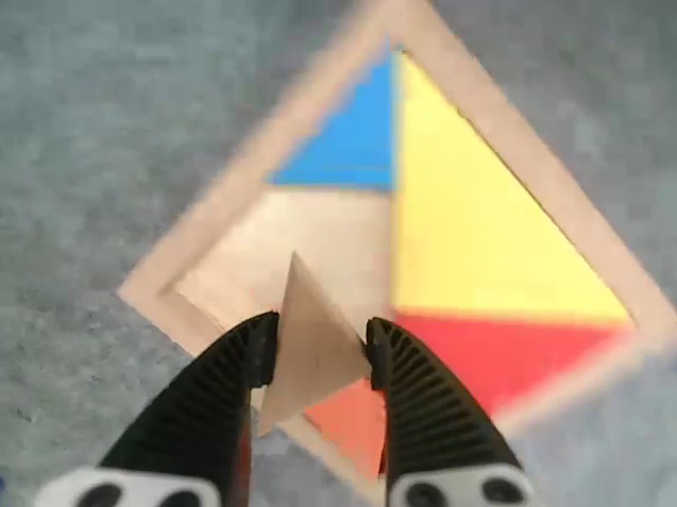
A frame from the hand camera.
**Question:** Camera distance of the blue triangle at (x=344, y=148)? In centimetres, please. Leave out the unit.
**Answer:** 12.5

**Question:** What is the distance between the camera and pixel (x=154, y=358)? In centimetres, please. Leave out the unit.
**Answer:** 17.0

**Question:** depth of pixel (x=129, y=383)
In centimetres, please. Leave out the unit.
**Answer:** 17.6

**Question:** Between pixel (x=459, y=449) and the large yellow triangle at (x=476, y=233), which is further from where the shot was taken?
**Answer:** large yellow triangle at (x=476, y=233)

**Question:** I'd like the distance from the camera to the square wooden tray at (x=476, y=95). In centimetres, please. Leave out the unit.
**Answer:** 11.8

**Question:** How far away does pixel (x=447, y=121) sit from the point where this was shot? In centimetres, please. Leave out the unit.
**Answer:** 12.1

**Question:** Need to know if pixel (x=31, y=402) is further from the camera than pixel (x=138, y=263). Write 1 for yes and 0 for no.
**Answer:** 1

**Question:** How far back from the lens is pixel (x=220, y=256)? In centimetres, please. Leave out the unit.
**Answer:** 14.9

